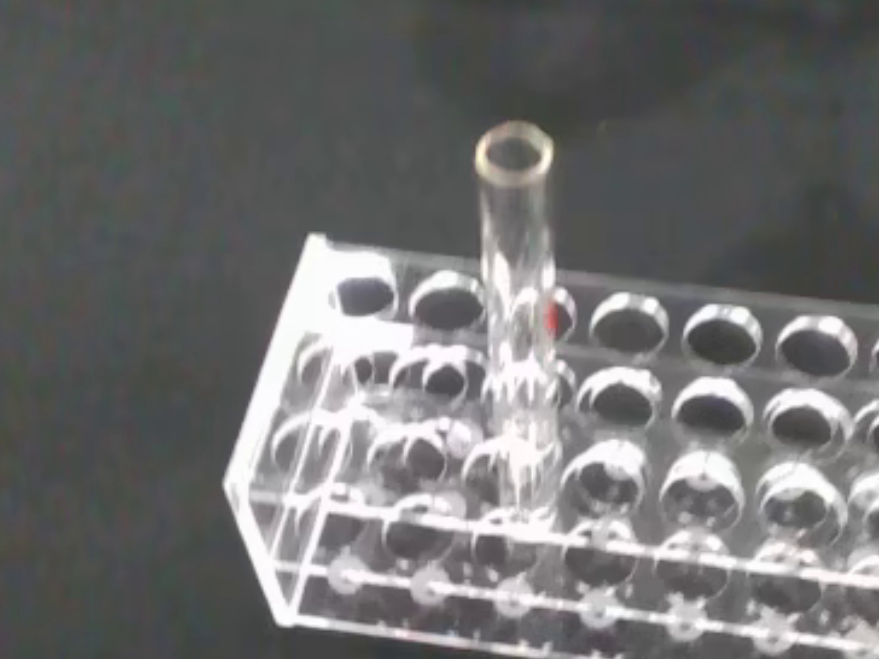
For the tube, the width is 15 millimeters.
